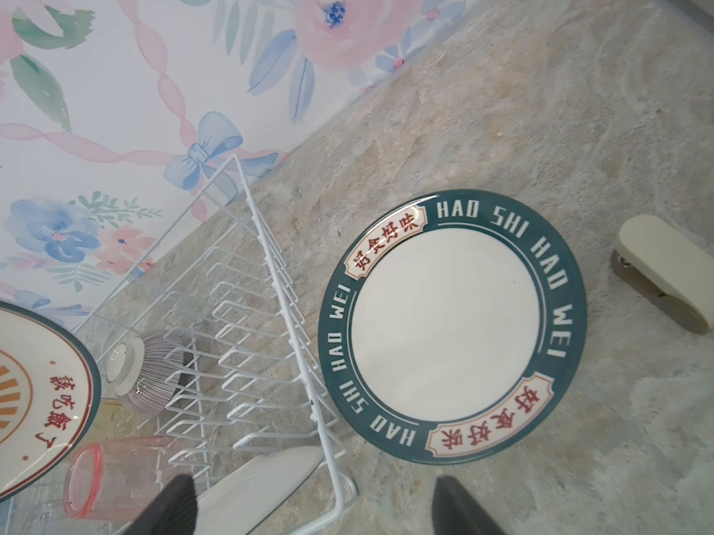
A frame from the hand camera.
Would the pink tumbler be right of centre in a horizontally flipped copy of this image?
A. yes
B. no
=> A. yes
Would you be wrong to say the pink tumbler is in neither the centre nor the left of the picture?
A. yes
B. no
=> A. yes
